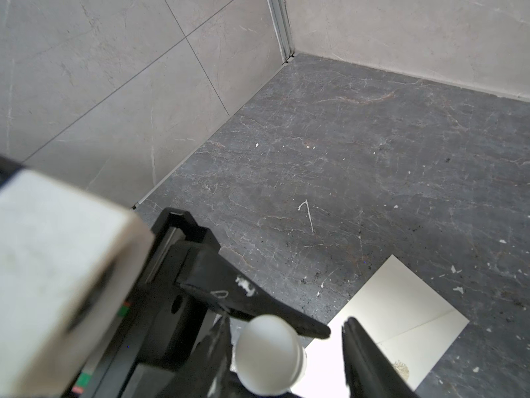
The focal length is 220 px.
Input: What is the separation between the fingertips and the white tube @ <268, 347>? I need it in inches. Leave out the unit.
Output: 0.6
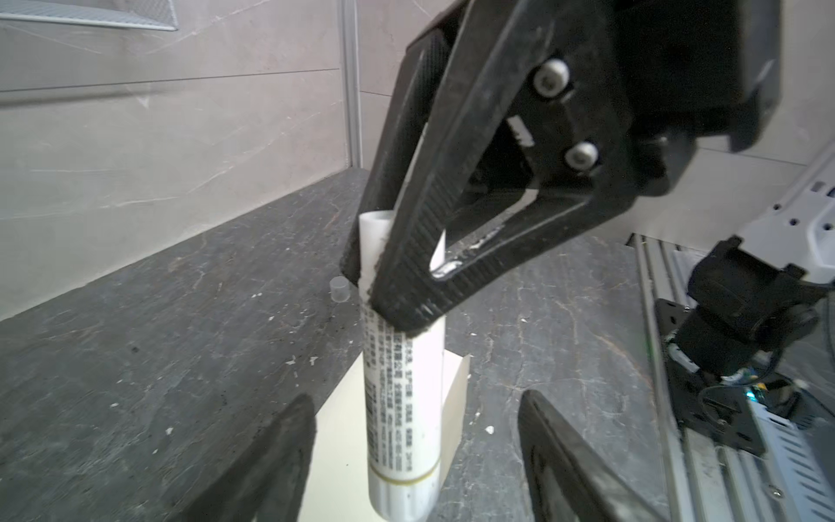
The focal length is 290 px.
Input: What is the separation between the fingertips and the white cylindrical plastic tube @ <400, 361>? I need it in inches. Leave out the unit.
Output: 1.1
